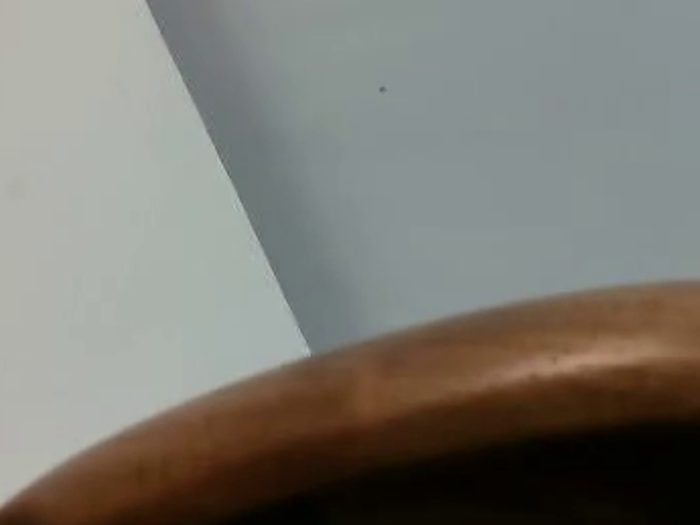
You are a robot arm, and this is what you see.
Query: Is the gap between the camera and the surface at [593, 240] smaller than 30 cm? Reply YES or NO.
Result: NO.
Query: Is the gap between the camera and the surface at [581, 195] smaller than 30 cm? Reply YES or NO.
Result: NO.
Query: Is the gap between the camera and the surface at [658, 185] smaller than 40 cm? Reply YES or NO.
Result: NO.
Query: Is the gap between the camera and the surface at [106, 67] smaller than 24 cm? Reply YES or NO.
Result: NO.
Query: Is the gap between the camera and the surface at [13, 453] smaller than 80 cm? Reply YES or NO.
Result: YES.
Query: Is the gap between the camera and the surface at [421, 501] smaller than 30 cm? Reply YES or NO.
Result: YES.
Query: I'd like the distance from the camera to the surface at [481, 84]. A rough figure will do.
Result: The surface at [481, 84] sits 52 cm from the camera.
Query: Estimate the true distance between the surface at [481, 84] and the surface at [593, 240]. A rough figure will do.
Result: The surface at [481, 84] and the surface at [593, 240] sit about 8 cm from each other.
